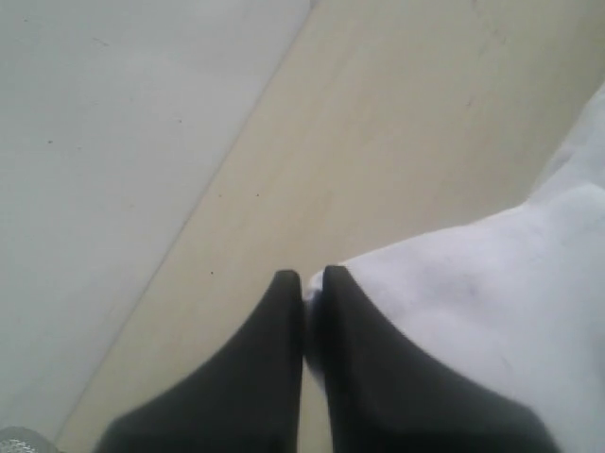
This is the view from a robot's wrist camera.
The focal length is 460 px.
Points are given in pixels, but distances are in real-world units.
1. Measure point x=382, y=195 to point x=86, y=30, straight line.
Looks like 18.2 centimeters.
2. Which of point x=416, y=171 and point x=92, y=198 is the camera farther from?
Point x=92, y=198 lies farther out.
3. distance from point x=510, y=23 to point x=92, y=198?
Roughly 26.3 centimeters.
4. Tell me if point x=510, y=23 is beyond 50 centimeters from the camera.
No.
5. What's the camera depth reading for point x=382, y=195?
About 24.9 centimeters.
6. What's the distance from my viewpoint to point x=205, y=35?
I'd say 29.4 centimeters.
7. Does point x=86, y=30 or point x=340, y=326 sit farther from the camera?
The more distant is point x=86, y=30.
